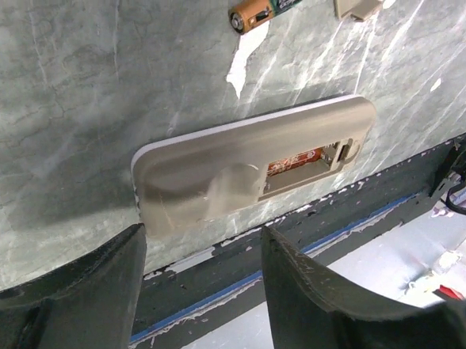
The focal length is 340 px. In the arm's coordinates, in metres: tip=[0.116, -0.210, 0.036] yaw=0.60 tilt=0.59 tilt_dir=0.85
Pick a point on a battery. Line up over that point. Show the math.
Battery: pixel (242, 21)
Where the gripper would land: (193, 219)
Offset right in the picture: about 0.029 m
Offset up in the picture: about 0.077 m
Picture right, in the arm's axes = (cos(yaw), sin(yaw)) = (cos(0.60), sin(0.60)) = (0.825, 0.565)
Picture up, in the arm's axes = (-sin(yaw), cos(yaw)) = (-0.565, 0.825)
Move = offset right * picture right + offset up * picture up = 0.029 * (0.825, 0.565) + 0.077 * (-0.565, 0.825) = (-0.020, 0.080) m
Target = tip + move = (0.116, -0.210) + (-0.020, 0.080) = (0.096, -0.130) m
Length of the move = sqrt((-0.020)^2 + 0.080^2) = 0.082 m
Lined up to begin with (within 0.02 m)? 0.082 >= 0.02, so no
